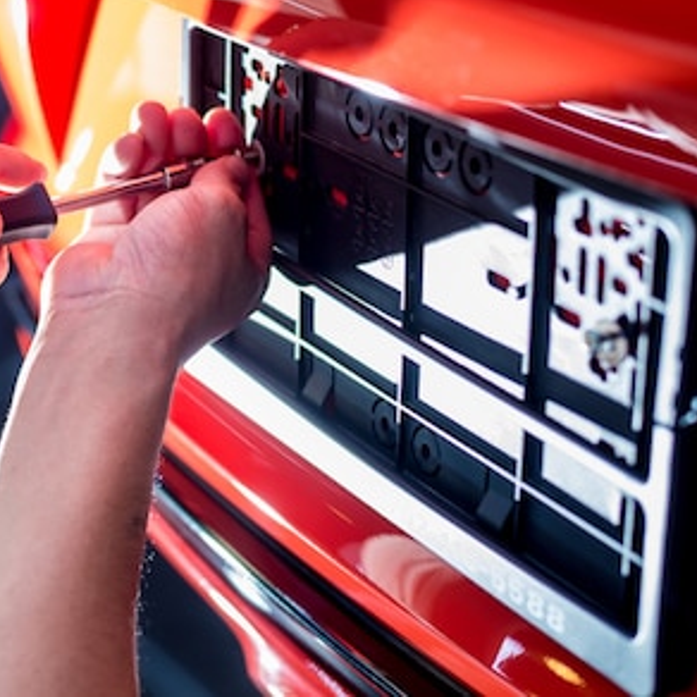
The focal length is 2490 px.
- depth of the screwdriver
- 46.4 inches
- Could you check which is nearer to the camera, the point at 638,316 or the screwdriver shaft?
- the point at 638,316
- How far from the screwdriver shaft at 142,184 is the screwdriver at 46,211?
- 2.3 inches
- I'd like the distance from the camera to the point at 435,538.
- 41.7 inches
